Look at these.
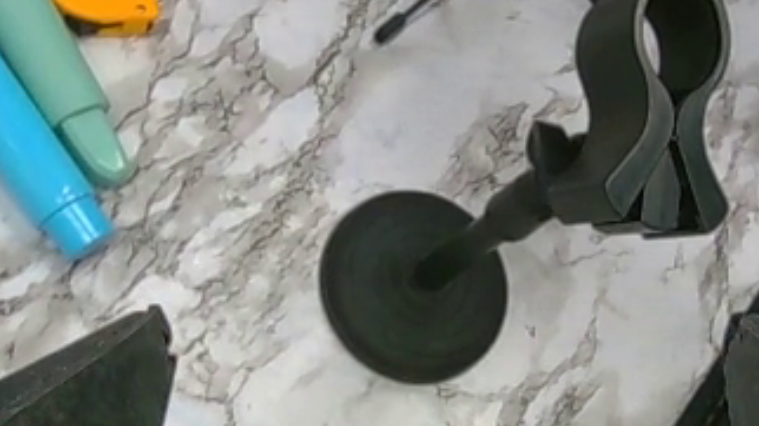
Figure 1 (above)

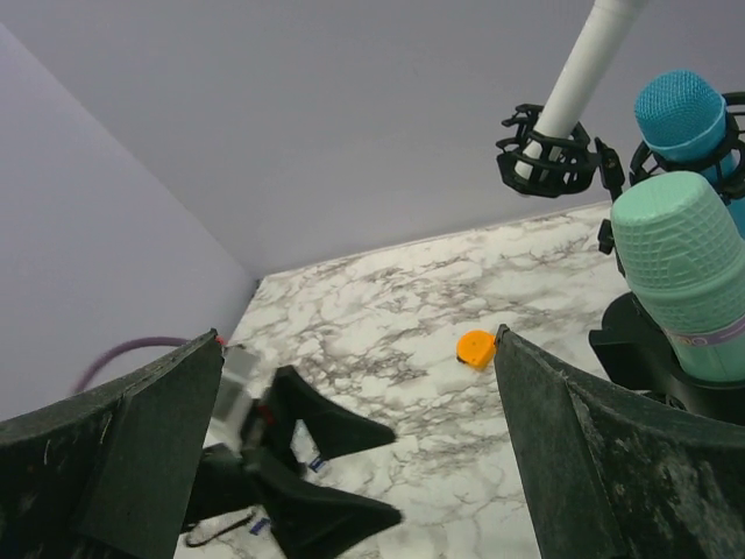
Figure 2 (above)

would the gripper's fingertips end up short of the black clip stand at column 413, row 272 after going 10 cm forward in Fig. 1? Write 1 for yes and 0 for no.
1

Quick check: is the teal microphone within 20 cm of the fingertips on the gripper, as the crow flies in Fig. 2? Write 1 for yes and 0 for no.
1

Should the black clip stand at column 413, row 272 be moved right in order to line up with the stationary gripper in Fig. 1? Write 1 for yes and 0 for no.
1

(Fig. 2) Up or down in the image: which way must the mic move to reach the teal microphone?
down

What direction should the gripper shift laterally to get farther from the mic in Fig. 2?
left

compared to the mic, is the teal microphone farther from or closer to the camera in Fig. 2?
closer

